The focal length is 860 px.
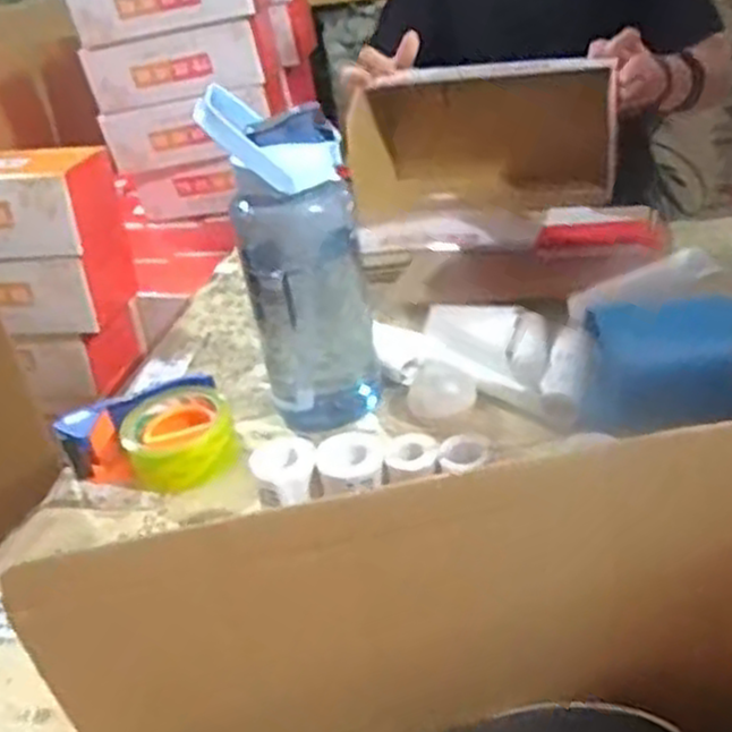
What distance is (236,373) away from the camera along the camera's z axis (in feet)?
3.263

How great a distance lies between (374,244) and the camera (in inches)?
48.14

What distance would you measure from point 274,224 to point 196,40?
809 mm

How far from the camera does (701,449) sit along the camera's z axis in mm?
320

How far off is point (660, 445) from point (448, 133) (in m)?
0.849

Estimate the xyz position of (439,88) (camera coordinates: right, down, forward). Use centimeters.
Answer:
(9.2, -34.9, 107.4)

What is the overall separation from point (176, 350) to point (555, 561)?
77.9 cm

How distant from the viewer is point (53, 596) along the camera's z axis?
31.4 cm

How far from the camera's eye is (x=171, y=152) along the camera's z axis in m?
1.542

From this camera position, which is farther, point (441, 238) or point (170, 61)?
point (170, 61)

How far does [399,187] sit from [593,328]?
43.9cm

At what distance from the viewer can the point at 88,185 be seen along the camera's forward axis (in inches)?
45.50

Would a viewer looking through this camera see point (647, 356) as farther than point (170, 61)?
No

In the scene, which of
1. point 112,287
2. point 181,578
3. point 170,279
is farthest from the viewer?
point 170,279

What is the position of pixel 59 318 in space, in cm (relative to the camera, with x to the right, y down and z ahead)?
(-41.0, -6.4, 117.9)

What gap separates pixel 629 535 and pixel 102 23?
1370 millimetres

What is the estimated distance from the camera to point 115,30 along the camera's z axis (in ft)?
4.680

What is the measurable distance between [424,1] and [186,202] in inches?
22.16

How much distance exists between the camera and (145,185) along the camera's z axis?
1.578 m

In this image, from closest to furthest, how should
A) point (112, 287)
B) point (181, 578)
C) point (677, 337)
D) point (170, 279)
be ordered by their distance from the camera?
point (181, 578)
point (677, 337)
point (112, 287)
point (170, 279)

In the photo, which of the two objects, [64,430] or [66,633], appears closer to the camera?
[66,633]

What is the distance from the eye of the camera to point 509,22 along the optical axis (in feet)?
4.543

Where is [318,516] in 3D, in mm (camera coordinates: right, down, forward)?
(-17, 54, 316)
